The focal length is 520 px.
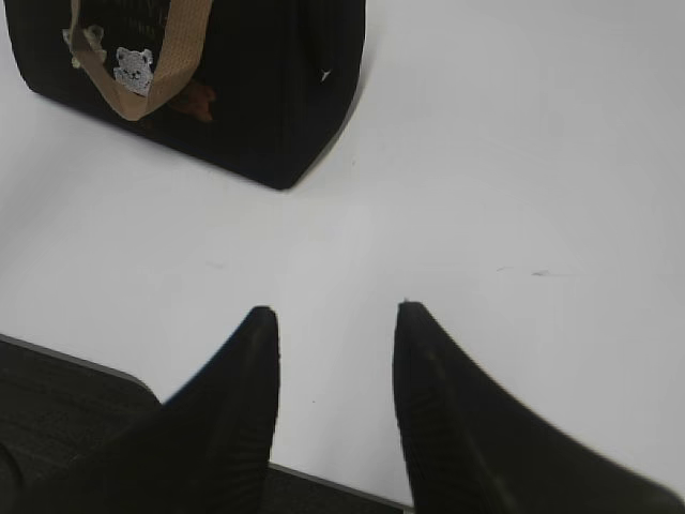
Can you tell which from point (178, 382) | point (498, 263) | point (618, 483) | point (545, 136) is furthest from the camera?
point (545, 136)

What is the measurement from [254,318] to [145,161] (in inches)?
14.07

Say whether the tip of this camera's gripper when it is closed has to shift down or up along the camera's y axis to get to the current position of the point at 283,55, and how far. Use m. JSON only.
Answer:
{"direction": "up", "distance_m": 0.141}

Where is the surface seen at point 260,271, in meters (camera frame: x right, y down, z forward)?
(-0.061, 0.024, 0.377)

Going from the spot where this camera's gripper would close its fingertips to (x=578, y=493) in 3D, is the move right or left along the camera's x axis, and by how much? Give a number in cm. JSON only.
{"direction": "right", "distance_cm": 2.7}

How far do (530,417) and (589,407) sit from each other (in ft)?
0.990

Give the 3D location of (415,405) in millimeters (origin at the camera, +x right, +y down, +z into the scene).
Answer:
(13, 32, 100)

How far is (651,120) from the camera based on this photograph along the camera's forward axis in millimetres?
505

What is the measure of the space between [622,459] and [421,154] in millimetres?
267

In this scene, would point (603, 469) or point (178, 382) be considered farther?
point (178, 382)

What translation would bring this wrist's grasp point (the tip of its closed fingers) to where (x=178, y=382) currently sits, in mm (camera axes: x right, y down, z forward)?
(-102, 64, 205)

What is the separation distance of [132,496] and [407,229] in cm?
36.1

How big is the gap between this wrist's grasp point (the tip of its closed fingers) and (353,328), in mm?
239

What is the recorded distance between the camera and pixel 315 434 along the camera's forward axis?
31.6cm

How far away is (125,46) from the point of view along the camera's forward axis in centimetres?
37.2

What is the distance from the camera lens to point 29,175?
0.408 metres

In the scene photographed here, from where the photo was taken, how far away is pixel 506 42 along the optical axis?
56.0 cm

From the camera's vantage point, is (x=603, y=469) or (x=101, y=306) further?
(x=101, y=306)

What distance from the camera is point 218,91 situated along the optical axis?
367mm

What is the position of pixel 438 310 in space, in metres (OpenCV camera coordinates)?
(0.066, 0.051, 0.370)

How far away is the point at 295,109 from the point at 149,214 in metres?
0.137

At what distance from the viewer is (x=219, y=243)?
0.388 meters

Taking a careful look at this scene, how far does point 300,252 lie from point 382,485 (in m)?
0.166

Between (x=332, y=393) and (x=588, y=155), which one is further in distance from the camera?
(x=588, y=155)

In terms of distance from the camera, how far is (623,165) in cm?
46.6

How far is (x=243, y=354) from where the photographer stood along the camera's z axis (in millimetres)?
92

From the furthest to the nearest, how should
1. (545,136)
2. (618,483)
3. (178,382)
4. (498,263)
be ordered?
1. (545,136)
2. (498,263)
3. (178,382)
4. (618,483)
